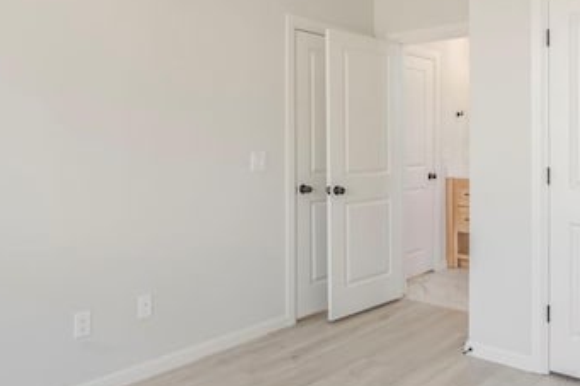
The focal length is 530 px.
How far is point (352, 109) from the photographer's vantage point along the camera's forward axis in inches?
148

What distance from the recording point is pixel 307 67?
3.71m

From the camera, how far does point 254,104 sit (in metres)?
3.43

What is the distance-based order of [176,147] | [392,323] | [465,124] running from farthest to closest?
[465,124]
[392,323]
[176,147]

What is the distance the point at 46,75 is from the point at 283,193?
1576 mm

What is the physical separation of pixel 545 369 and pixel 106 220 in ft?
7.93

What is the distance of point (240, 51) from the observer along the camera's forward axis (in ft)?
10.9

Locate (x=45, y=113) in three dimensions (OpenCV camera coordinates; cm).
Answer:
(-111, -38, 263)

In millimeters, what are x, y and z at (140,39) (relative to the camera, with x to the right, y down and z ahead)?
(-777, -821, 2909)

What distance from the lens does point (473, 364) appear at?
2916mm

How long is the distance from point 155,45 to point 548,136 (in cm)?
218

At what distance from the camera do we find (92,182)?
281cm

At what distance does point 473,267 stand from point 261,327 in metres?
1.43

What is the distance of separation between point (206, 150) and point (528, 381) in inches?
86.1

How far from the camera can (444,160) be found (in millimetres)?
5140

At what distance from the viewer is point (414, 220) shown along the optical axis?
16.0ft

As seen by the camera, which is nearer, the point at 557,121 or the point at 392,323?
the point at 557,121

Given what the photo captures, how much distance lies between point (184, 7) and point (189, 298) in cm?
166

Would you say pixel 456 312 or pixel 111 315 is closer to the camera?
pixel 111 315

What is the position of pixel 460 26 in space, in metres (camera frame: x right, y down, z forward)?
(1.26, -1.24, 3.68)

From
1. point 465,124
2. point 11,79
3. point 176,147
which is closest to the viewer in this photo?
point 11,79

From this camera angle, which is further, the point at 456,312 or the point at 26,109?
the point at 456,312

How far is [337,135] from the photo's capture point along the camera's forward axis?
12.0 feet
